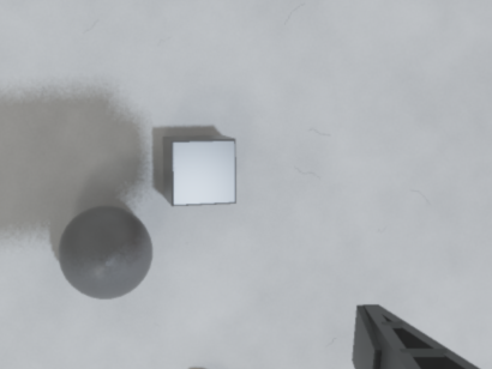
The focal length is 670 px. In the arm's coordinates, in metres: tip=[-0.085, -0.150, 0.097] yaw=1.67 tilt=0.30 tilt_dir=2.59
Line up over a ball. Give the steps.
Ball: pixel (105, 252)
Going straight down, the gripper lands at: (121, 219)
Error right in the picture ≈ -0.008 m
Error up in the picture ≈ -0.012 m
Picture right, in the arm's axes = (cos(yaw), sin(yaw)) = (cos(1.67), sin(1.67)) = (-0.099, 0.995)
Picture up, in the arm's axes = (-sin(yaw), cos(yaw)) = (-0.995, -0.099)
Move = error right * picture right + error up * picture up = -0.008 * (-0.099, 0.995) + (-0.012) * (-0.995, -0.099) = (0.013, -0.007) m
New position = tip + move = (-0.085, -0.150) + (0.013, -0.007) = (-0.072, -0.157) m
Length of the move = sqrt(0.013^2 + (-0.007)^2) = 0.015 m
Lined up already (within 0.02 m)? 0.015 < 0.02, so yes
